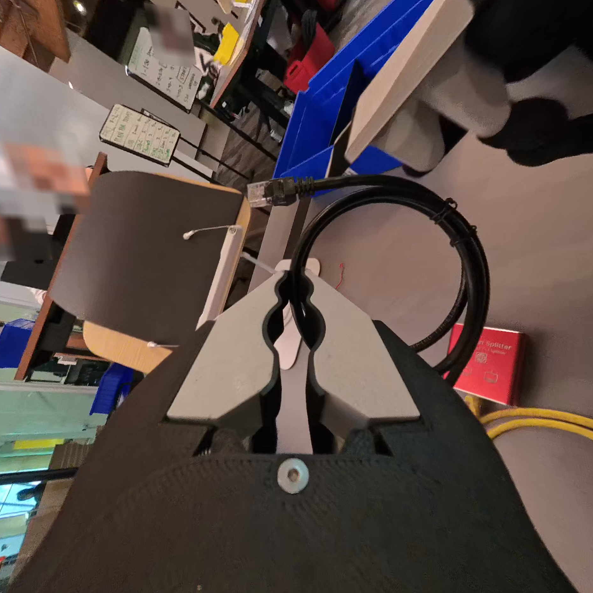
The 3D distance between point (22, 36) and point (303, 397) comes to 7.43 m.
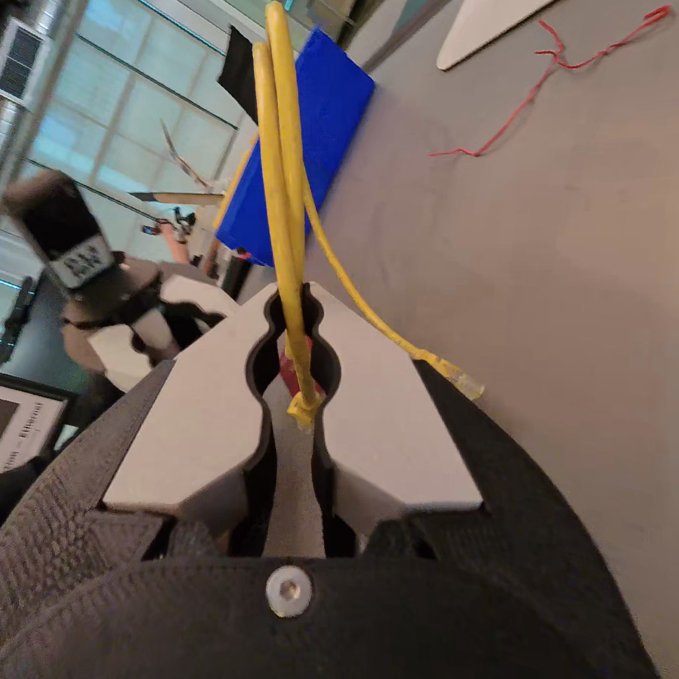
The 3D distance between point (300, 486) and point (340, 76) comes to 0.49 m.
